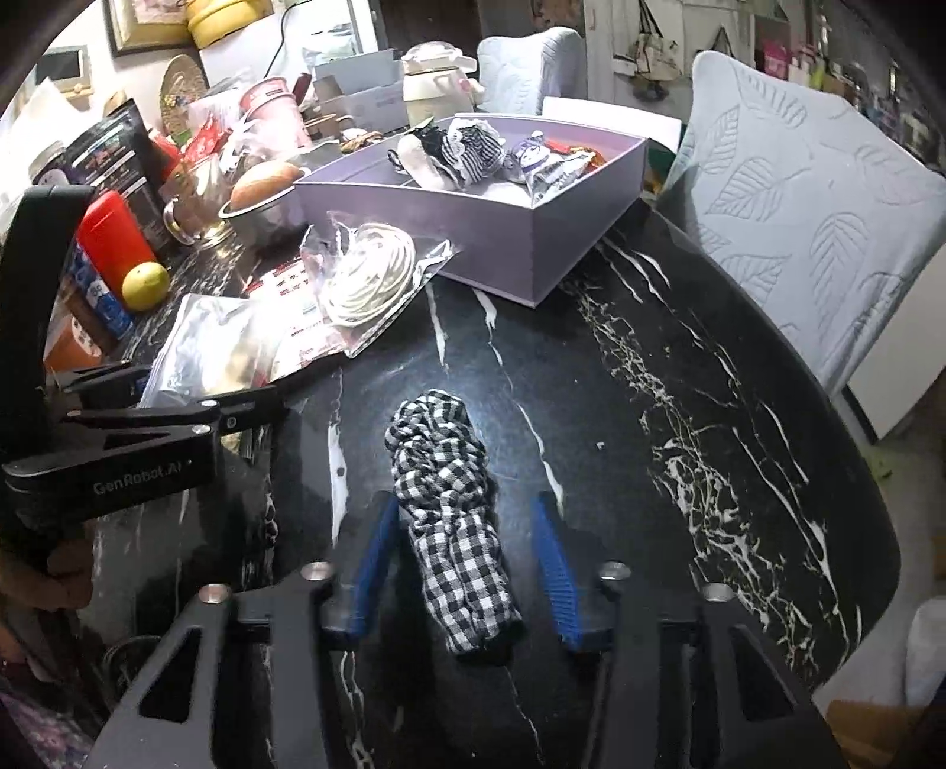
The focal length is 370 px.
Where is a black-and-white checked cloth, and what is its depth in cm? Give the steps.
Position in the image: (438, 460)
Opposite edges: (409, 529), (487, 513)
Apparent size = sqrt((487 - 409)^2 + (529 - 513)^2) = 80 px
Physical size ≈ 2.7 cm
Depth = focal length * physical size / apparent size = 370 * 2.7 / 80 = 12.5 cm
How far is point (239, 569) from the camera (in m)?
0.124
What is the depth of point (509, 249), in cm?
17.1
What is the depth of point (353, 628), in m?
0.060
